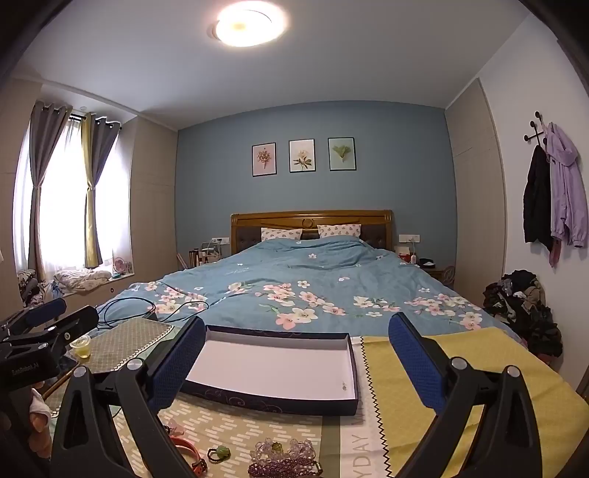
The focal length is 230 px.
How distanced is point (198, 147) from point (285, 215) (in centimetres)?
160.3

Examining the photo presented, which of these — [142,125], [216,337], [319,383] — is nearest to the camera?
[319,383]

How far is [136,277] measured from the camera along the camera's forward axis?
2110 mm

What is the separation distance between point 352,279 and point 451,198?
1903 millimetres

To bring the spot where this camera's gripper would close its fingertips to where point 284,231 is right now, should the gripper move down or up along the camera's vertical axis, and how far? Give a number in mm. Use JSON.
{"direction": "up", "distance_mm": 277}

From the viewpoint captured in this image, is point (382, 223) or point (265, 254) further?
point (382, 223)

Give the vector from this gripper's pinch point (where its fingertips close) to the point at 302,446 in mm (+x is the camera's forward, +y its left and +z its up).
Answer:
(57, -6, -179)

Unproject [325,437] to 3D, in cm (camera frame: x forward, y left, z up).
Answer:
(19.9, -3.4, -21.3)

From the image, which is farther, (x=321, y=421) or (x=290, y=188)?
(x=290, y=188)

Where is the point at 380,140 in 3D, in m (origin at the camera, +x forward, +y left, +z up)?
(2.203, -0.954, 1.294)

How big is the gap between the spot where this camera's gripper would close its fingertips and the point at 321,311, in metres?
0.651

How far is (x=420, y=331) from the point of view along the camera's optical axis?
0.575 metres

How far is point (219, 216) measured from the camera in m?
2.676

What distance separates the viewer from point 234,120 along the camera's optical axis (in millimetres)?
2483

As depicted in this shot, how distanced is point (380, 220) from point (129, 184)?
9.235ft

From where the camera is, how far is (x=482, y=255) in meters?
1.641

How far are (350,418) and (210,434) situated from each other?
0.175 meters

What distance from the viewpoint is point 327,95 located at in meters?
2.123

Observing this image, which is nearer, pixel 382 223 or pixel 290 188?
pixel 382 223

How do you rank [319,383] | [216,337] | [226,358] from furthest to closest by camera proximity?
1. [216,337]
2. [226,358]
3. [319,383]

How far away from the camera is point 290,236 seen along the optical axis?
2293mm

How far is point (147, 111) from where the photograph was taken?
6.185ft

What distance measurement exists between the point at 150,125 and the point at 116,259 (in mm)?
1718

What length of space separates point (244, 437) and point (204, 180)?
2.957m

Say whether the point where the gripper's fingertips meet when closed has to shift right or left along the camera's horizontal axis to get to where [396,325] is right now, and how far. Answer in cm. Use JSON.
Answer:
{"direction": "right", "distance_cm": 4.7}

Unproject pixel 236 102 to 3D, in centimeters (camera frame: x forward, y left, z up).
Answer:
(216.6, 70.6, 181.0)

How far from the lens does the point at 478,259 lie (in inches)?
67.67
